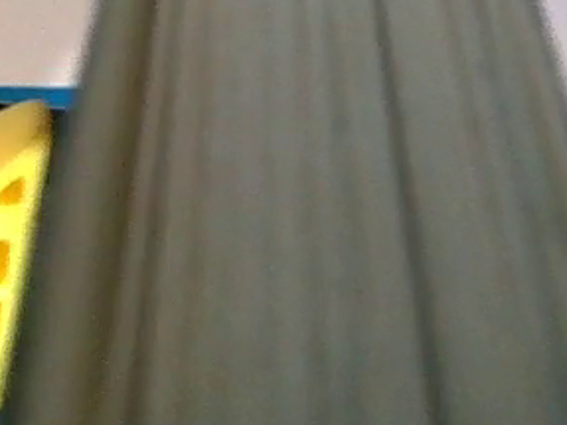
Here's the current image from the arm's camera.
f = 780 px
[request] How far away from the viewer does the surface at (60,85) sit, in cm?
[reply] ~70 centimeters.
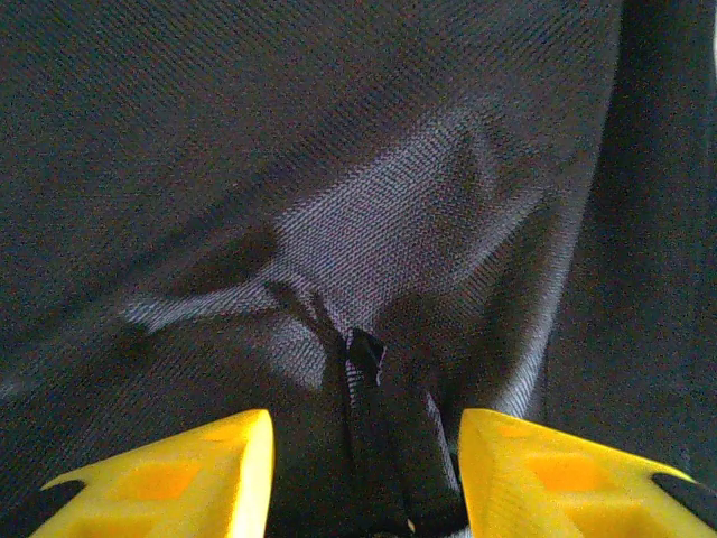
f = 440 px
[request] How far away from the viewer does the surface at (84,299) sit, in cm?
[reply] ~9 centimeters.
